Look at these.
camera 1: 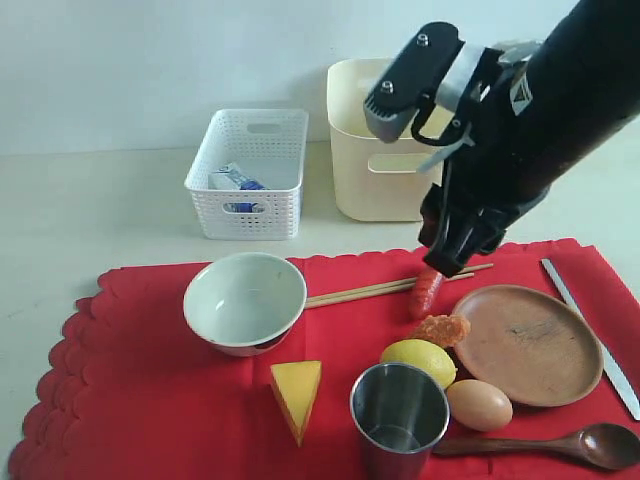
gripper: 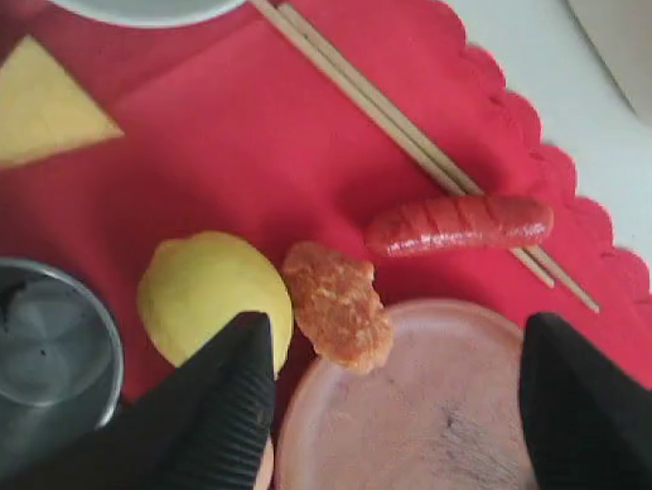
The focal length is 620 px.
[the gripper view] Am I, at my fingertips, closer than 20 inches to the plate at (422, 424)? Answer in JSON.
{"answer": true}
